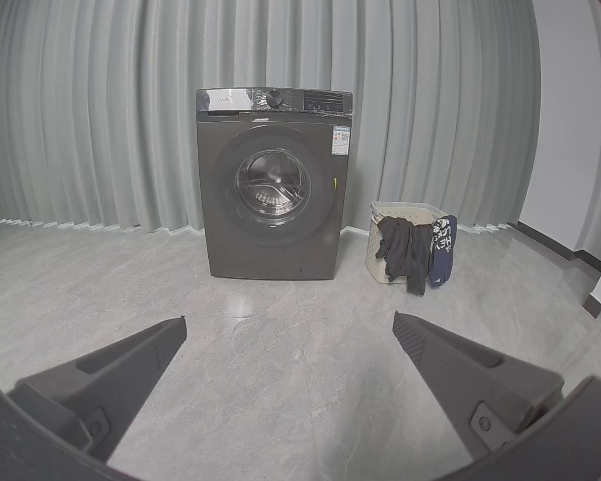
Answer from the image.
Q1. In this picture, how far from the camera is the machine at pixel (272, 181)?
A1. 86 cm

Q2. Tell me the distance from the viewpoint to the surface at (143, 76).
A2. 92 cm

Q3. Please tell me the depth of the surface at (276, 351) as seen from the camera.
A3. 72 cm

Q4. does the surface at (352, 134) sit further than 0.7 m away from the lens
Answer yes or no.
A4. yes

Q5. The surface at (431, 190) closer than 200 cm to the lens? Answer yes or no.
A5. yes

